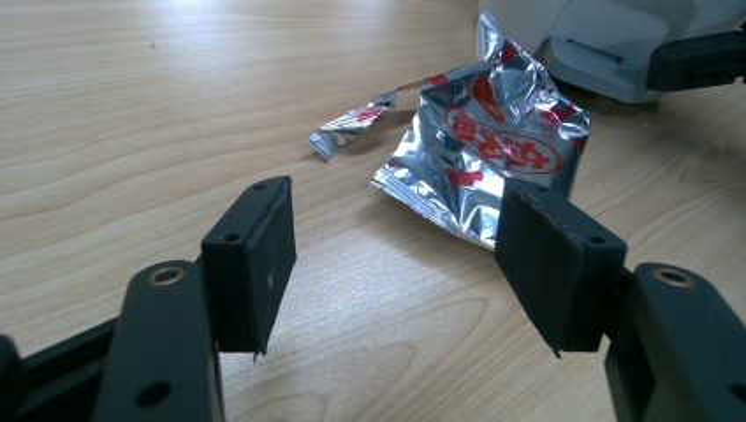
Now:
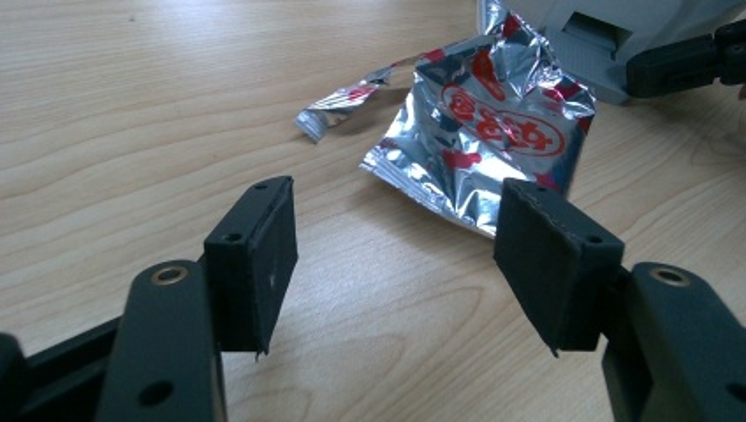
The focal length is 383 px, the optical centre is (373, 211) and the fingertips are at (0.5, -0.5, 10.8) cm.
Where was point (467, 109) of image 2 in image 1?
[468, 130]
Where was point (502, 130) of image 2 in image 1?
[502, 150]
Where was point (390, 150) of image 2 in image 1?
[398, 169]
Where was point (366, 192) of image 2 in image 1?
[375, 208]
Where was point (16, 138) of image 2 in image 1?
[48, 156]
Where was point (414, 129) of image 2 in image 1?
[420, 149]
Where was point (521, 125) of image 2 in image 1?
[520, 145]
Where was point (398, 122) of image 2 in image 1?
[405, 142]
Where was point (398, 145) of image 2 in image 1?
[405, 163]
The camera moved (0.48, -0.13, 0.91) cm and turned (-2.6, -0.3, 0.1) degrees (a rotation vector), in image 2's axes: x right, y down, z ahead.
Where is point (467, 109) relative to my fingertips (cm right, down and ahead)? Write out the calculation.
Same point in image 1: (468, 130)
Lens distortion: small
With the camera's turn undone = (468, 130) rotated by (2.6, 0.3, -0.1) degrees = (471, 111)
Parallax in x = 471 - 467 = 4 px, too small to triangulate
Estimated depth ≈ 18.7 cm
Right of the camera = (x - centre x) × depth / focal length = (467 - 373) × 18.7 / 383 = 4.6 cm
Down from the camera = (y - centre y) × depth / focal length = (109 - 211) × 18.7 / 383 = -5.0 cm
Offset = (right, down, depth) - fingertips = (4.6, -5.0, 18.7) - (0.5, -0.5, 10.8) = (4.1, -4.5, 7.9) cm
Would the fingertips close on that exact spot? no
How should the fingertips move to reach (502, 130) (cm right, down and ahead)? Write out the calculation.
Same point in image 1: (502, 150)
Lens distortion: small
With the camera's turn undone = (502, 150) rotated by (2.6, 0.3, -0.1) degrees = (505, 132)
Parallax in x = 505 - 502 = 3 px, too small to triangulate
Estimated depth ≈ 18.9 cm
Right of the camera = (x - centre x) × depth / focal length = (502 - 373) × 18.9 / 383 = 6.4 cm
Down from the camera = (y - centre y) × depth / focal length = (130 - 211) × 18.9 / 383 = -4.0 cm
Offset = (right, down, depth) - fingertips = (6.4, -4.0, 18.9) - (0.5, -0.5, 10.8) = (5.9, -3.5, 8.1) cm
Would the fingertips close on that exact spot? no
